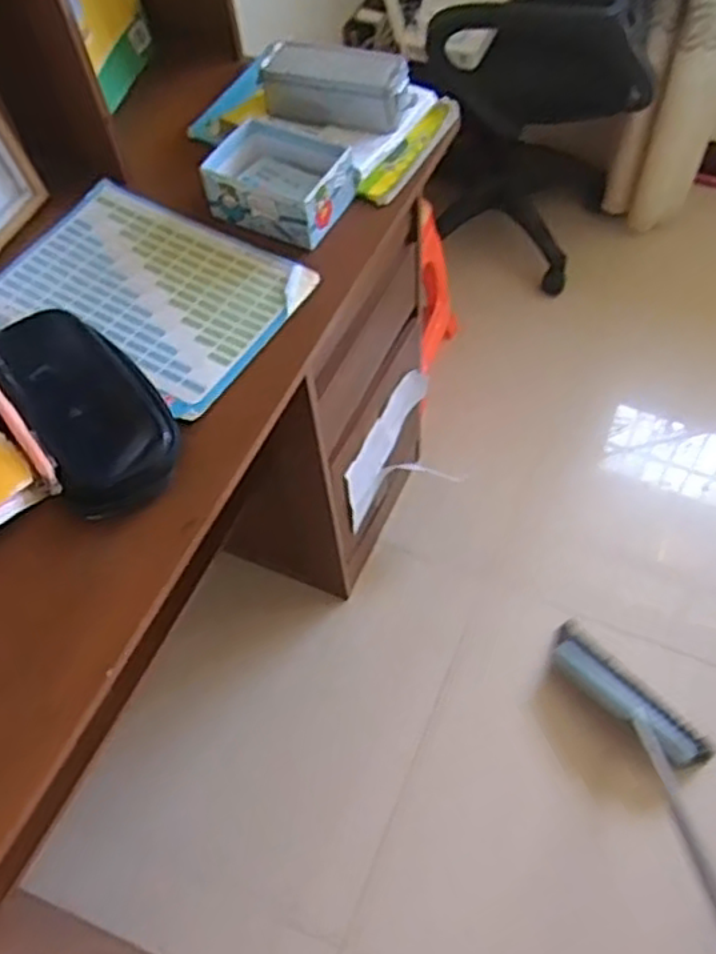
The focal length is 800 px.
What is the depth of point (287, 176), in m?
0.814
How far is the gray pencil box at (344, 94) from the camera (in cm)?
88.6
